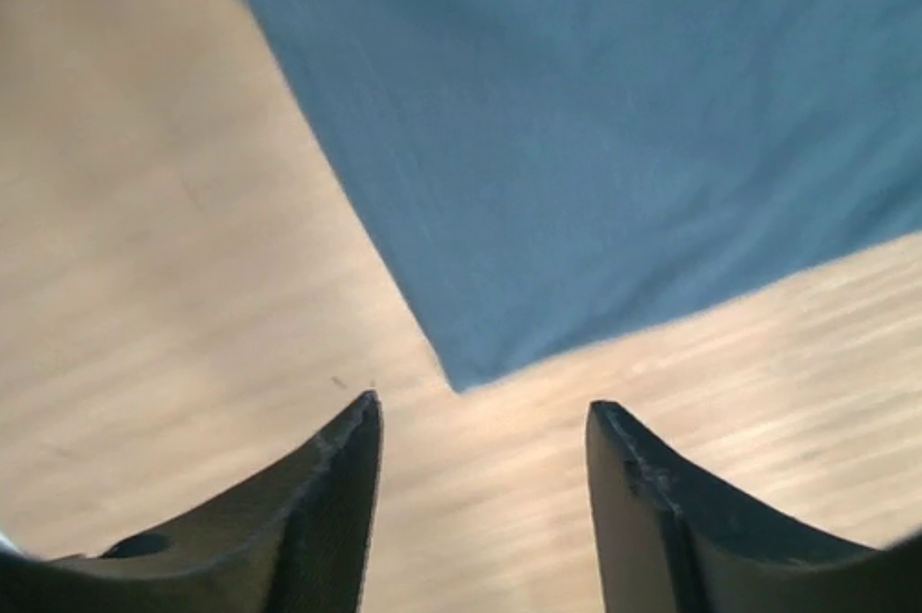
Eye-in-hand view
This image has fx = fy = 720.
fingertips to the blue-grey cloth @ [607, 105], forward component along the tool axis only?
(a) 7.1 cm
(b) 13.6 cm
b
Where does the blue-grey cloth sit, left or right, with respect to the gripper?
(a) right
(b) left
a
